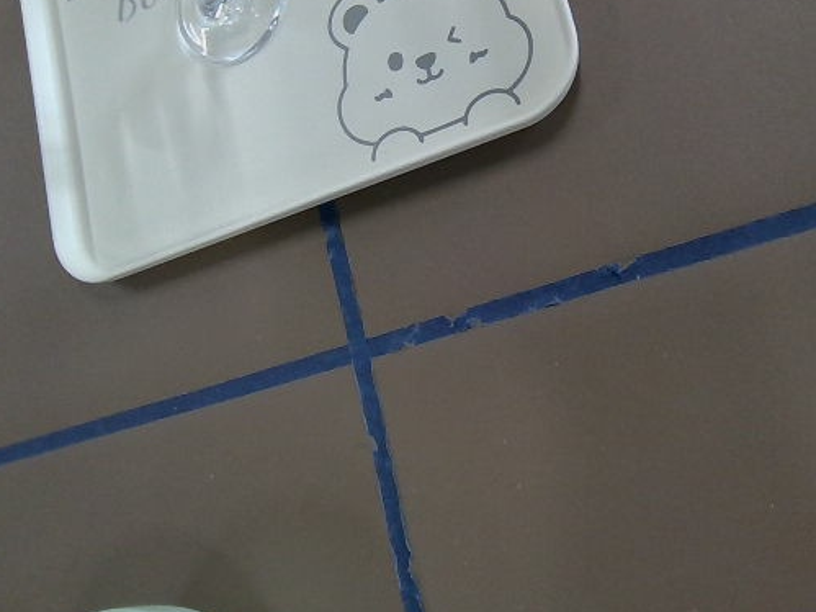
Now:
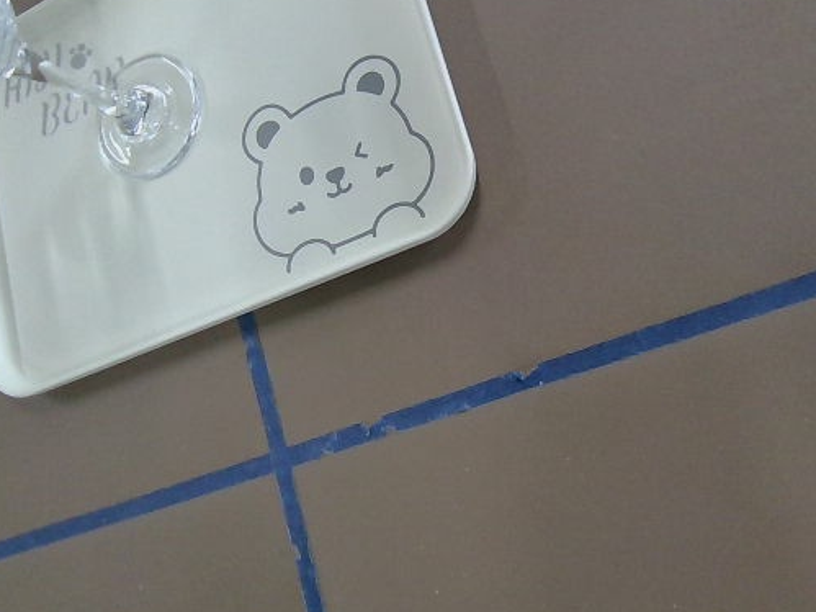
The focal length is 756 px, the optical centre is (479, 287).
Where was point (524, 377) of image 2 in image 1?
[620, 271]
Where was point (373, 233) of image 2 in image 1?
[464, 121]
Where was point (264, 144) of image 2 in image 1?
[350, 29]
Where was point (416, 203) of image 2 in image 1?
[511, 90]
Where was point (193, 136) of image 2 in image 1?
[277, 20]
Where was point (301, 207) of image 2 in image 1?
[389, 93]
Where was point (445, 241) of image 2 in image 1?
[541, 129]
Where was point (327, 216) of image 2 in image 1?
[416, 104]
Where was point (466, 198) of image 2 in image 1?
[566, 85]
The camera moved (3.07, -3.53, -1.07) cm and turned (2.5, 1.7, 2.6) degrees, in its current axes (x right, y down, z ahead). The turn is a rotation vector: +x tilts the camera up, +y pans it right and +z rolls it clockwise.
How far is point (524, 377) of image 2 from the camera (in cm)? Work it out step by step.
Same point in image 1: (620, 271)
Lens distortion: small
Corrected for the turn = (620, 271) rotated by (-2.5, -1.7, -2.6) degrees = (597, 298)
Shift in y = 298 - 377 = -79 px
Pixels from centre = 298 - 287 = 11 px
Depth = (focal length * move down - pixels from centre * move ahead) / shift = (756 * (-3.53) - 11 * (-1.07)) / (-79) = (-2668.68 - (-11.77)) / (-79) = -2656.91 / (-79) = 33.6 cm
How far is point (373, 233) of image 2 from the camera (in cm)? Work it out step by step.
Same point in image 1: (464, 121)
Lens distortion: small
Corrected for the turn = (464, 121) rotated by (-2.5, -1.7, -2.6) degrees = (435, 156)
Shift in y = 156 - 233 = -77 px
Pixels from centre = 156 - 287 = -131 px
Depth = (focal length * move down - pixels from centre * move ahead) / shift = (756 * (-3.53) - (-131) * (-1.07)) / (-77) = (-2668.68 - 140.17) / (-77) = -2808.85 / (-77) = 36.5 cm
